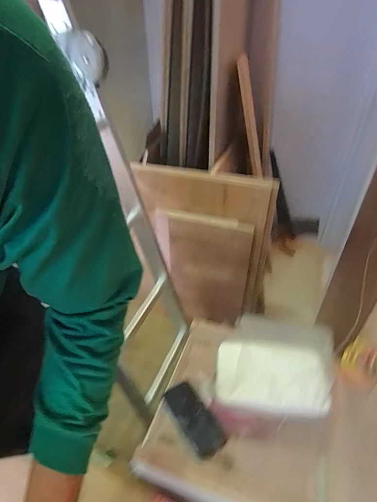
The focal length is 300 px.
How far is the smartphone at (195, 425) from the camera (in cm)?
63.6
